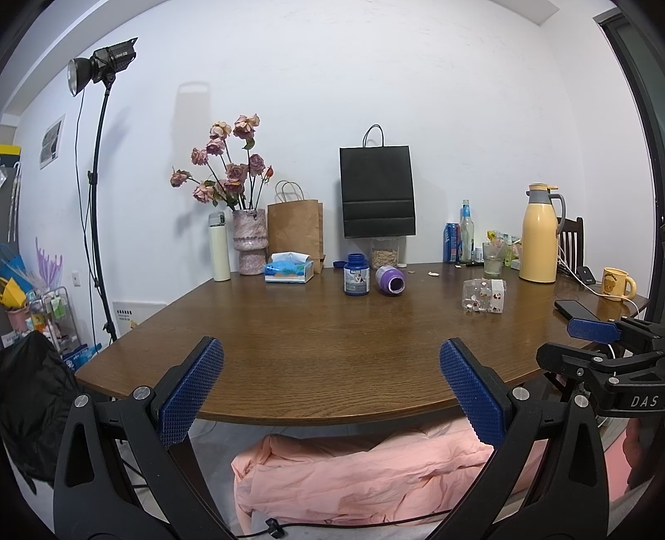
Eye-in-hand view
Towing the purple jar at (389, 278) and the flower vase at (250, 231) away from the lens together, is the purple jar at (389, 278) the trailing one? yes
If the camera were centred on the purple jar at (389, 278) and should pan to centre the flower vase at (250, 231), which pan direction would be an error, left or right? right
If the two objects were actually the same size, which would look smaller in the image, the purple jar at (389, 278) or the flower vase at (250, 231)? the flower vase
